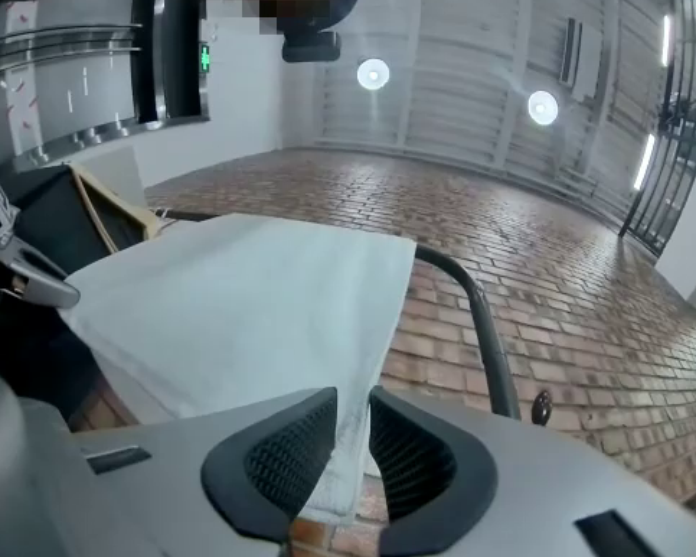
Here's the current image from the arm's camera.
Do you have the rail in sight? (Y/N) Y
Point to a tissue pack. I'd need a view that shows the tissue pack, and this one doesn't.
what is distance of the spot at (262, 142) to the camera around 301 centimeters
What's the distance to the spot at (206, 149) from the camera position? around 212 centimeters
